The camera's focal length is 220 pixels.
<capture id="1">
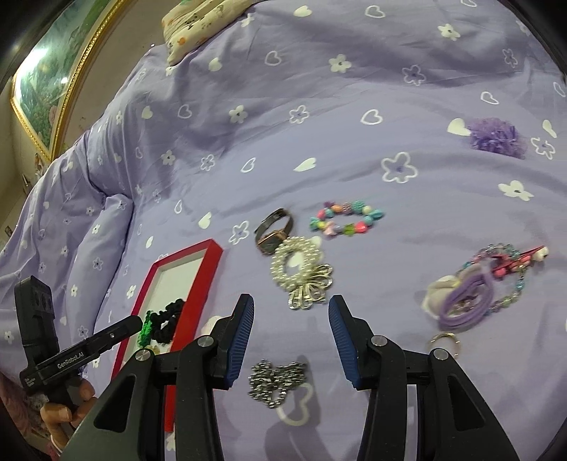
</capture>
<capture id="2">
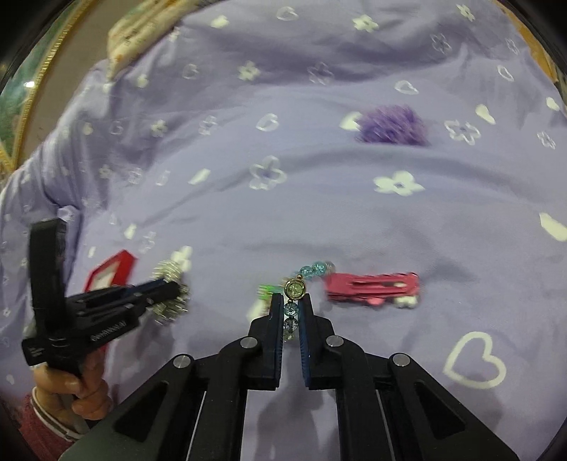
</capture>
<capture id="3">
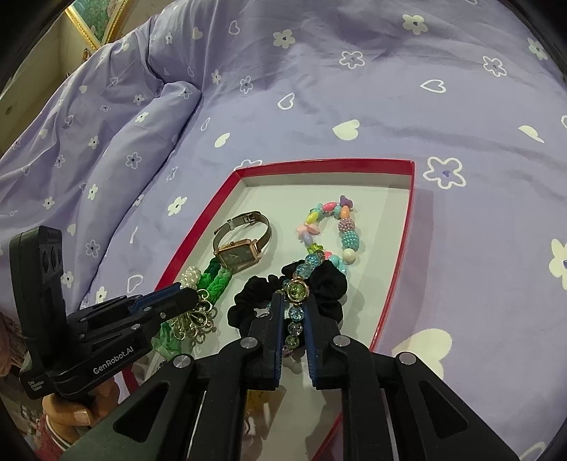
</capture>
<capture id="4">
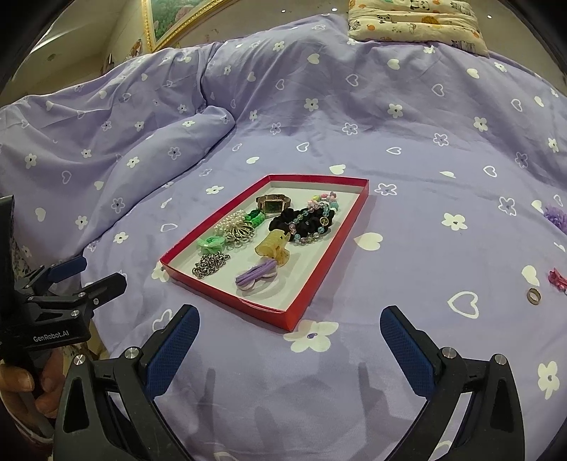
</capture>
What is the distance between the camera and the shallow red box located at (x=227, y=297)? 19.2 centimetres
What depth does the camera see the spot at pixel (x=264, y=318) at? 17.7 centimetres
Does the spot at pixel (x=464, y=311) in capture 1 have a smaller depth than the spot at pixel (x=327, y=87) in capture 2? yes
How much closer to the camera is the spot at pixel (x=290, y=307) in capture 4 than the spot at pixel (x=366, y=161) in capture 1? 8.4 centimetres
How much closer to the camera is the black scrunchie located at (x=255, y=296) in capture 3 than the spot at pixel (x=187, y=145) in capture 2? 24.4 centimetres
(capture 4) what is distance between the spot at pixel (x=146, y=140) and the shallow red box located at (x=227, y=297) 69.5 centimetres
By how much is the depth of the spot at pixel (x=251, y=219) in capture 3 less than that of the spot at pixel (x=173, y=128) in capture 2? 17.1 centimetres
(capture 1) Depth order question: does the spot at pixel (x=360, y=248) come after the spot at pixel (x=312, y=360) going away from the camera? yes
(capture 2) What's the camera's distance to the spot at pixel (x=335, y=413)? 9.0 centimetres
